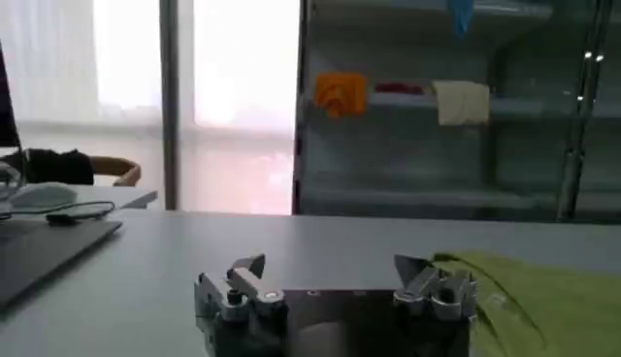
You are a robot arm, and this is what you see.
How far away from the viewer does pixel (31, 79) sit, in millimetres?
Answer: 1683 millimetres
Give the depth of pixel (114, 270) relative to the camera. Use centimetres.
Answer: 37.2 centimetres
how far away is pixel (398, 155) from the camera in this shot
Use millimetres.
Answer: 1547 millimetres
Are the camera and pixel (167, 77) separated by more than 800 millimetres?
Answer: Yep
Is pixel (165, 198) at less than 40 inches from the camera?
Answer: Nope
